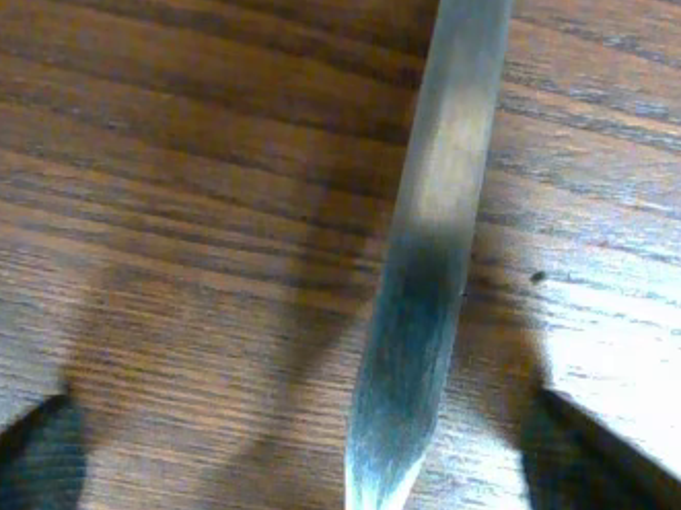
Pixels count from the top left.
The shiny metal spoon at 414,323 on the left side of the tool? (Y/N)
N
